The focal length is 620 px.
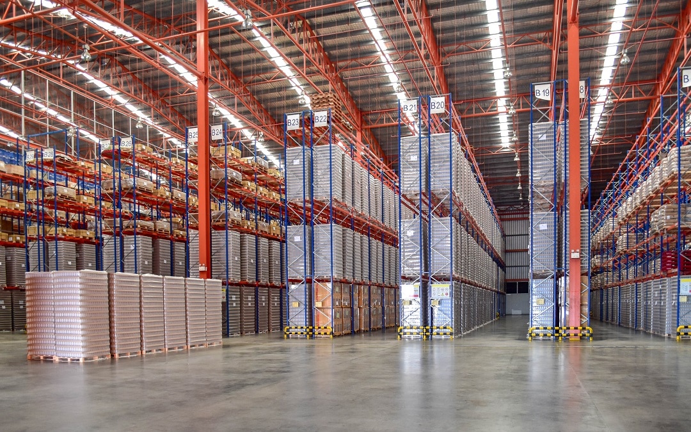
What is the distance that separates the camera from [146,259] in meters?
19.3

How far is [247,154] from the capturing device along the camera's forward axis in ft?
124

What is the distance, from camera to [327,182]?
17.6 meters

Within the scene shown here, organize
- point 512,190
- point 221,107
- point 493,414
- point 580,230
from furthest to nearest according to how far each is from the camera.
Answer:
point 512,190
point 221,107
point 580,230
point 493,414

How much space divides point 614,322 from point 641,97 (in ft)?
32.0

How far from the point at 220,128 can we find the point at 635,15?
45.5ft

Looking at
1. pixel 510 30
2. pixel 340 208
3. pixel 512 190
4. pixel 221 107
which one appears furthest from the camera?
pixel 512 190

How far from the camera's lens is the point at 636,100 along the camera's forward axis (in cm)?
2886

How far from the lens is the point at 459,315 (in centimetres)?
1723

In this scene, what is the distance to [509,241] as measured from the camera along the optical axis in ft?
162

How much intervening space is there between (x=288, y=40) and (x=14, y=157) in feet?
36.7

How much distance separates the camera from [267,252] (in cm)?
2070

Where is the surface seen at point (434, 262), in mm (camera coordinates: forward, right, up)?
(16453, 2365, -1238)

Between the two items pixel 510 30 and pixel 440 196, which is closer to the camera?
pixel 440 196

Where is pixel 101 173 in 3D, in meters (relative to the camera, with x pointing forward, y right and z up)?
(21.25, -8.35, 1.47)

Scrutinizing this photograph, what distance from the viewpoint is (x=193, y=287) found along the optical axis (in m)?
14.9

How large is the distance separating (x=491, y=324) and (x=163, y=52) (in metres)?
17.5

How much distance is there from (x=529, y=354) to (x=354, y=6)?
42.8 feet

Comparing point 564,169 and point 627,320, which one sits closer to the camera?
point 564,169

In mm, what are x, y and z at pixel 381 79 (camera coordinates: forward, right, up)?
(27672, 1611, 6102)

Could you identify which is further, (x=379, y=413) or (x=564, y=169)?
(x=564, y=169)

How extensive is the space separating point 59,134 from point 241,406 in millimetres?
29764

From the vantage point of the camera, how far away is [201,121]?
59.6 feet
